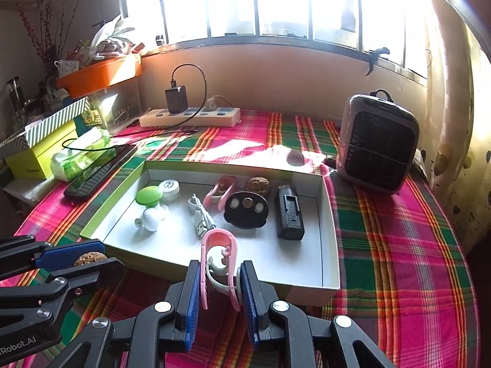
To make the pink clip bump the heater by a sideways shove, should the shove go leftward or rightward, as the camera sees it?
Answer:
rightward
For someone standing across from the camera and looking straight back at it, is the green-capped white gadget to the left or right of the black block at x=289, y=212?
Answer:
right
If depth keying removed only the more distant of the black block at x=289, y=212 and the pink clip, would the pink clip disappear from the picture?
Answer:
no
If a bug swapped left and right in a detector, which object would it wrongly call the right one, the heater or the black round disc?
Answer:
the black round disc
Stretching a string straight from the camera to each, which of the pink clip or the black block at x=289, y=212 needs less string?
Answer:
the pink clip
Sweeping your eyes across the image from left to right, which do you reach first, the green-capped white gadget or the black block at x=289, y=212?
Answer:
the green-capped white gadget
